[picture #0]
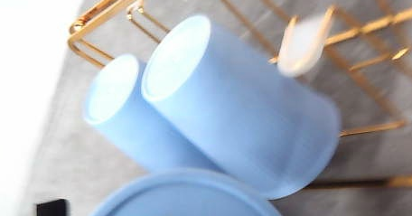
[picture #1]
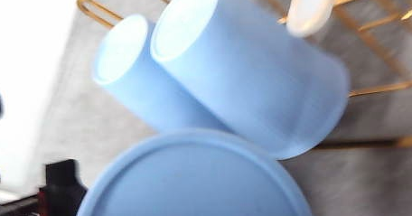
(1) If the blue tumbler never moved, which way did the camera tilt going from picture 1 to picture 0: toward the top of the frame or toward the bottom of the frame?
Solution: toward the top of the frame
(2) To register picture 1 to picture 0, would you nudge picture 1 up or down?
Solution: down
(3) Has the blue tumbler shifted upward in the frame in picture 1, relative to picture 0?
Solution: yes
